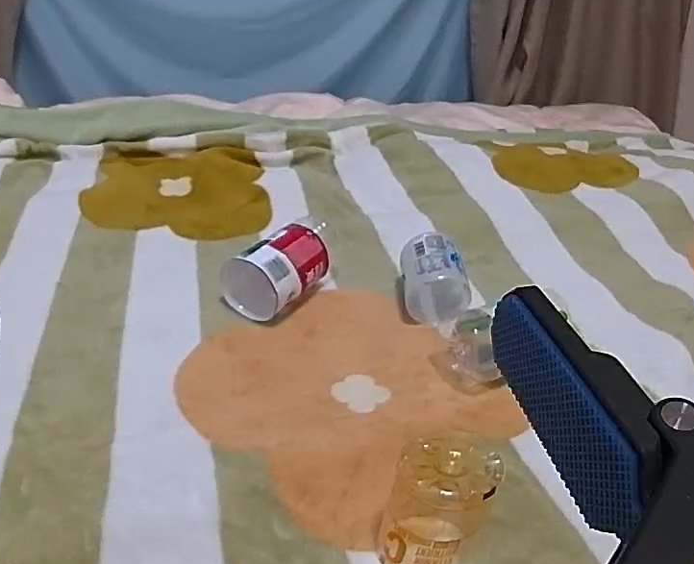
the flowered blanket at pixel x=75, y=491 camera depth (centimeters) = 35.1
camera depth of pixel x=665, y=284 (centimeters) = 63.7
camera range to pixel x=669, y=360 (centimeters) = 52.9
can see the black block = No
